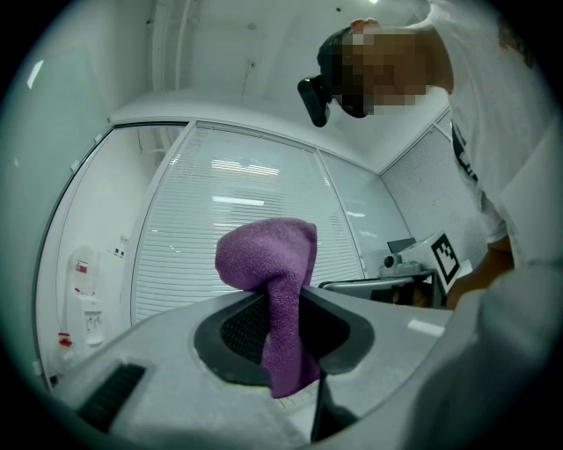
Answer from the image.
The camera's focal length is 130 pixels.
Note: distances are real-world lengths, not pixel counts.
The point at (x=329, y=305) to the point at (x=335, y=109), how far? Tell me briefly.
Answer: Looks like 3.09 metres.
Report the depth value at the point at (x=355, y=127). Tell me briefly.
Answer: Around 2.07 metres.
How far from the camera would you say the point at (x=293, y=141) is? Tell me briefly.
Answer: Maybe 1.25 metres.
